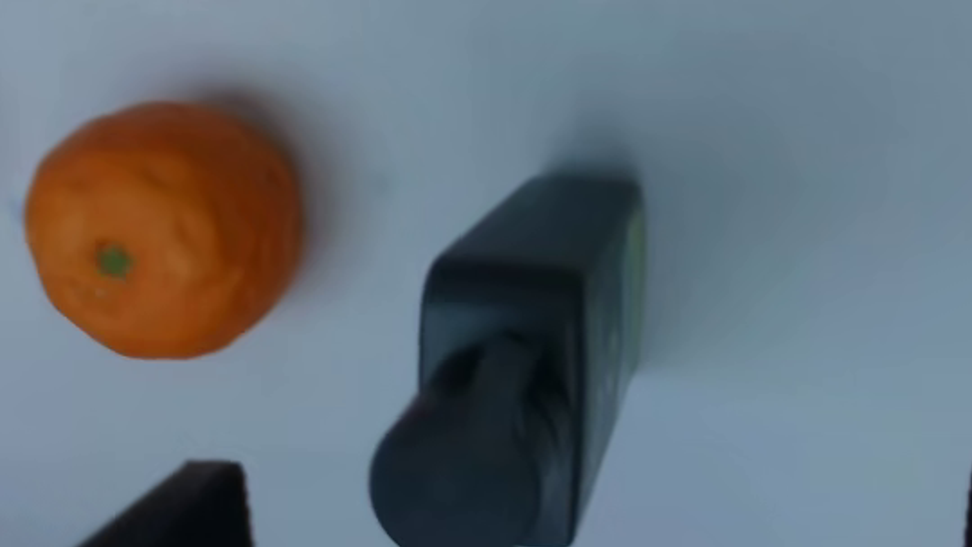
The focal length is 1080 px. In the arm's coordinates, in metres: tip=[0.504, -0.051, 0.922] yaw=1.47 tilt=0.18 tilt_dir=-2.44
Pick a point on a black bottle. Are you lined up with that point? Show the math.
Black bottle: pixel (513, 375)
Going straight down, the gripper lands at: (676, 161)
Offset right in the picture ≈ -0.025 m
Offset up in the picture ≈ -0.016 m
Picture right, in the arm's axes = (cos(yaw), sin(yaw)) = (cos(1.47), sin(1.47)) = (0.101, 0.995)
Picture up, in the arm's axes = (-sin(yaw), cos(yaw)) = (-0.995, 0.101)
Move = offset right * picture right + offset up * picture up = -0.025 * (0.101, 0.995) + (-0.016) * (-0.995, 0.101) = (0.013, -0.026) m
Target = tip + move = (0.504, -0.051) + (0.013, -0.026) = (0.517, -0.077) m
Distance to move = sqrt(0.013^2 + (-0.026)^2) = 0.029 m
Lined up (within 0.02 m)? 0.029 >= 0.02, so no
